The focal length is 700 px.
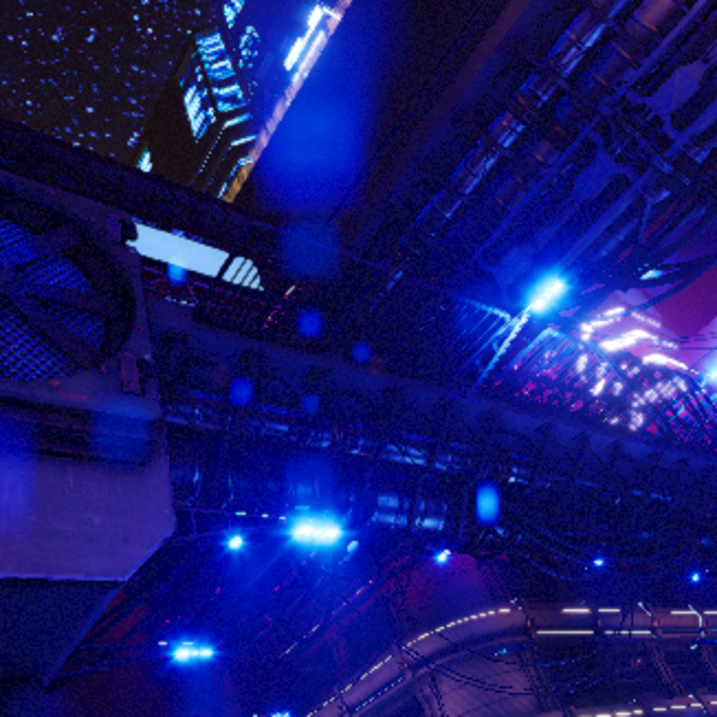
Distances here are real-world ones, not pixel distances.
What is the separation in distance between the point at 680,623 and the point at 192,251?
3728 cm

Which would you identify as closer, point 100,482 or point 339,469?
point 100,482

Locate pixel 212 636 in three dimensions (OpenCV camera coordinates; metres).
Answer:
(-5.72, 10.74, 26.55)

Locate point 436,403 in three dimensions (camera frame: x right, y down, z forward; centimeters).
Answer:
(166, 102, 1569)

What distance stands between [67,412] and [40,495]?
3.25ft

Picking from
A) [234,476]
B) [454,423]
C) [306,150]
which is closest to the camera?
[234,476]

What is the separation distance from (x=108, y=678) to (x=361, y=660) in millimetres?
12963

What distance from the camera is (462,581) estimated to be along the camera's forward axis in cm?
3285

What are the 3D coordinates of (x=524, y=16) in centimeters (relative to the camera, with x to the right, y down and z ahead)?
(373, -783, 1662)

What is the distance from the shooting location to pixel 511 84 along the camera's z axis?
1794 cm

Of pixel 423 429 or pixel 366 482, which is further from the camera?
pixel 423 429

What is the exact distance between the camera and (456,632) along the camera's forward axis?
3046cm

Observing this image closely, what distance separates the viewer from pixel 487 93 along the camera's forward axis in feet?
58.6

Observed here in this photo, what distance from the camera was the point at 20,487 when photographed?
752cm

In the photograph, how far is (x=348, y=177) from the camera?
3104 inches

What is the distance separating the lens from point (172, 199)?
49.4 m

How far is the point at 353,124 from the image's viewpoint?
7507 cm

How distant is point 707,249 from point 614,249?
51.2 m

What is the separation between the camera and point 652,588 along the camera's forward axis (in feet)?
139

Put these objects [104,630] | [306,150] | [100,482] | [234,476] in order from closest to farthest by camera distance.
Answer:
[100,482]
[234,476]
[104,630]
[306,150]

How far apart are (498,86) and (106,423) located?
14.0m

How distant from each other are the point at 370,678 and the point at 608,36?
27639mm

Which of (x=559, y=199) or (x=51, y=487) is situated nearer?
(x=51, y=487)
